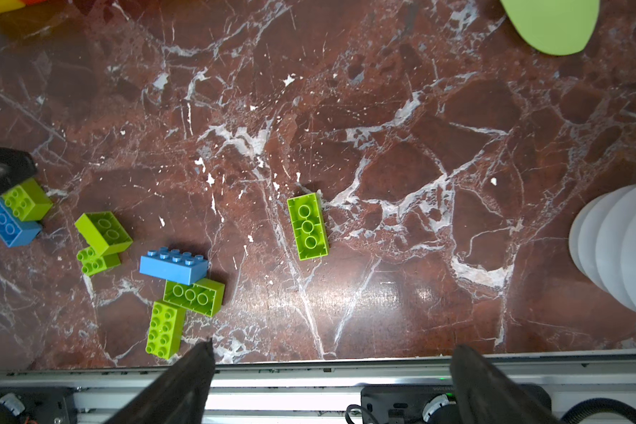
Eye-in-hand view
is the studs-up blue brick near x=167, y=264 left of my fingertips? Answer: Yes.
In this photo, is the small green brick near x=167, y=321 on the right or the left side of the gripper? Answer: Left.
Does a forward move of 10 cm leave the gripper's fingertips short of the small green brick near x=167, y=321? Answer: Yes.
